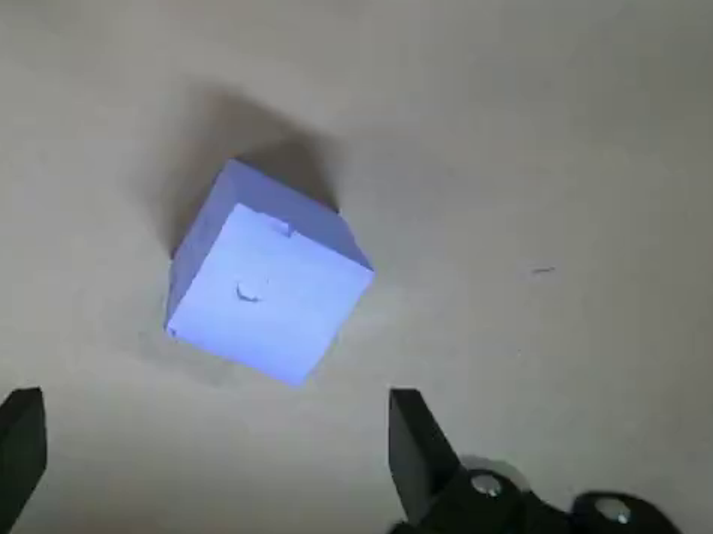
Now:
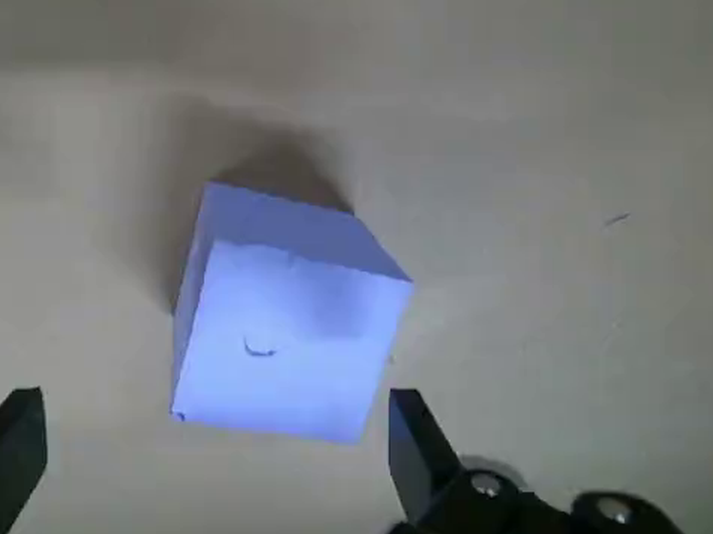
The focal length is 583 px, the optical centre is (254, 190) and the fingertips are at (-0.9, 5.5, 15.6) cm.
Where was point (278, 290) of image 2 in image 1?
[273, 252]
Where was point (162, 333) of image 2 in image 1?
[163, 272]
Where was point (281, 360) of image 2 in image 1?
[264, 307]
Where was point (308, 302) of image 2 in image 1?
[294, 267]
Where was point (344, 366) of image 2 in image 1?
[307, 323]
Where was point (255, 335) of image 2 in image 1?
[248, 283]
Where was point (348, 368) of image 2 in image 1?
[310, 325]
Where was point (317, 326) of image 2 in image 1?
[296, 286]
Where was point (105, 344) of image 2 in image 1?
[111, 270]
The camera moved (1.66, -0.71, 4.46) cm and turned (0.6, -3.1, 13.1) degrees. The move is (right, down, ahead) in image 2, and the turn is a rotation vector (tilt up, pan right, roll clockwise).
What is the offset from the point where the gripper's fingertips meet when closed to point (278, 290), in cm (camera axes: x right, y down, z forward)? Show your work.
Match in image 1: (273, 252)
Lens distortion: small
Corrected for the turn = (273, 252) rotated by (-0.6, 3.1, -13.1) degrees = (319, 249)
Parallax in x = 319 - 278 = 41 px
Pixels from centre = 319 - 254 = 65 px
Depth = (focal length * move right - pixels from centre * move ahead) / parallax = (583 * 1.66 - 65 * 4.46) / 41 = (967.78 - 289.9) / 41 = 677.88 / 41 = 16.5 cm
Right of the camera = (x - centre x) * depth / focal length = (278 - 254) * 16.5 / 583 = 0.7 cm
Down from the camera = (y - centre y) * depth / focal length = (290 - 190) * 16.5 / 583 = 2.8 cm
Offset = (right, down, depth) - fingertips = (0.7, 2.8, 16.5) - (-0.9, 5.5, 15.6) = (1.6, -2.7, 0.9) cm
Would the fingertips close on that exact spot? no
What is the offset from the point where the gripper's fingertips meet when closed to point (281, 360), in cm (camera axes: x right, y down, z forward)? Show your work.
Match in image 1: (264, 307)
Lens distortion: small
Corrected for the turn = (264, 307) rotated by (-0.6, 3.1, -13.1) degrees = (323, 305)
Parallax in y = 305 - 360 = -55 px
Pixels from centre = 305 - 190 = 115 px
Depth = (focal length * move down - pixels from centre * move ahead) / parallax = (583 * (-0.71) - 115 * 4.46) / (-55) = (-413.93 - 512.9) / (-55) = -926.83 / (-55) = 16.9 cm
Right of the camera = (x - centre x) * depth / focal length = (281 - 254) * 16.9 / 583 = 0.8 cm
Down from the camera = (y - centre y) * depth / focal length = (360 - 190) * 16.9 / 583 = 4.9 cm
Offset = (right, down, depth) - fingertips = (0.8, 4.9, 16.9) - (-0.9, 5.5, 15.6) = (1.7, -0.6, 1.3) cm
Would the fingertips close on that exact spot? maybe
